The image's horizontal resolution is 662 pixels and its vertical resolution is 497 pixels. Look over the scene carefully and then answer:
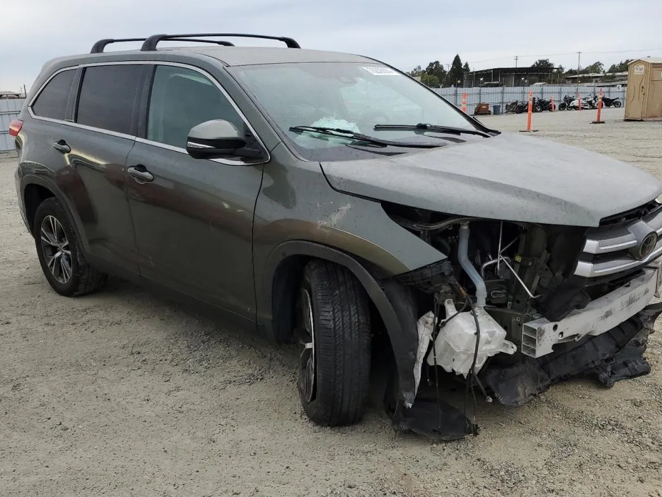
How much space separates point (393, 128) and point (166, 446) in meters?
2.04

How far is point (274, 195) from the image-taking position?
3102 millimetres

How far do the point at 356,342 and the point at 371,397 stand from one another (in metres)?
0.63

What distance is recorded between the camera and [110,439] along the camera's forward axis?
317cm

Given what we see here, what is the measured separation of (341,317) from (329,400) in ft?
1.38

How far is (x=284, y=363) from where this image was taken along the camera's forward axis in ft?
12.8

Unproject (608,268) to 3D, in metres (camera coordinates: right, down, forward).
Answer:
(1.16, 0.08, 2.60)

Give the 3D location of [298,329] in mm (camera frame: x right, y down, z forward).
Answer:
(-174, 436, 3386)

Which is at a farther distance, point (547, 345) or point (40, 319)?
point (40, 319)

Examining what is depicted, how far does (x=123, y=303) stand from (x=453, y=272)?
10.5ft

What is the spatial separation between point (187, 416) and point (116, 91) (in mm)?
2297

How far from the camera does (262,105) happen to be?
332 centimetres

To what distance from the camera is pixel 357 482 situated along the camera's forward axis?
272 cm

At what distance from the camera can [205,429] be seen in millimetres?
3206

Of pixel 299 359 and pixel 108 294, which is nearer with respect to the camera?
pixel 299 359

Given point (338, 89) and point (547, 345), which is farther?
point (338, 89)

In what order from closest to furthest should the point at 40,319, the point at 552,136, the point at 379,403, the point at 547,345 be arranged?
the point at 547,345 → the point at 379,403 → the point at 40,319 → the point at 552,136

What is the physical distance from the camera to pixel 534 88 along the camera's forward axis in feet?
143

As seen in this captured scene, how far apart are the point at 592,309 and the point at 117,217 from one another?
2986mm

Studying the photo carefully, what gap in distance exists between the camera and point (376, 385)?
11.6ft

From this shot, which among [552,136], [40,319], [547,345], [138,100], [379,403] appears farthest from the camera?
[552,136]

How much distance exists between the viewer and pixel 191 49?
3988 millimetres

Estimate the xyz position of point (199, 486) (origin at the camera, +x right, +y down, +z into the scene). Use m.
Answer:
(-0.57, 1.03, 2.76)
